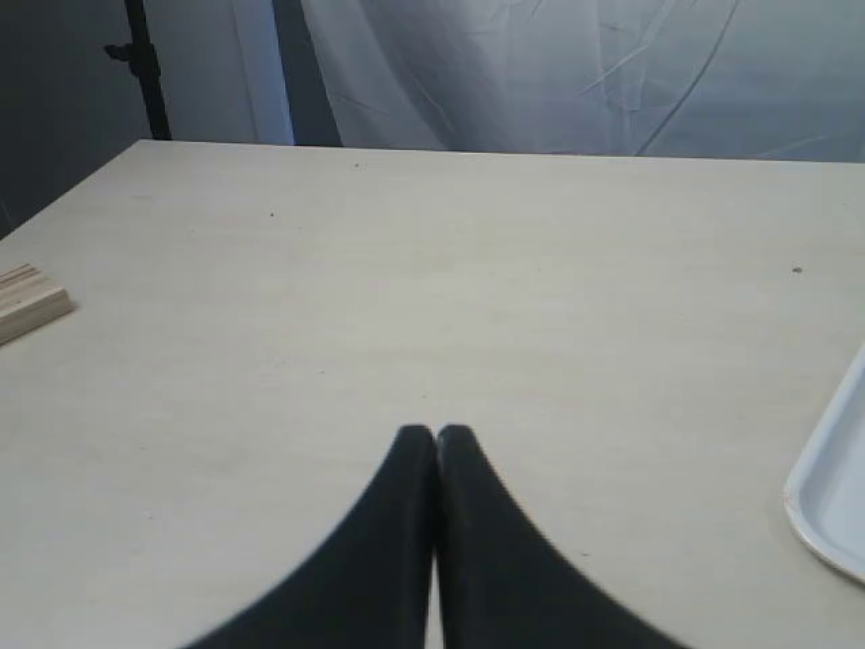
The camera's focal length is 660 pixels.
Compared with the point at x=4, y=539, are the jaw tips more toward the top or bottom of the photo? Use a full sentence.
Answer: The jaw tips are closer to the top edge than the point at x=4, y=539.
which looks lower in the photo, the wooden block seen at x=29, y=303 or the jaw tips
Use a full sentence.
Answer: In the photo, the jaw tips appear lower than the wooden block seen at x=29, y=303.
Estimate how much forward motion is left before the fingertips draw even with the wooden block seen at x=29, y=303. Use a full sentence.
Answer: Looking down the gripper's axis, the fingertips are behind the wooden block seen at x=29, y=303 by 296 mm.
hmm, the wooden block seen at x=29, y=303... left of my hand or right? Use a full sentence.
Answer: Relative to the end effector, the wooden block seen at x=29, y=303 falls on the left.
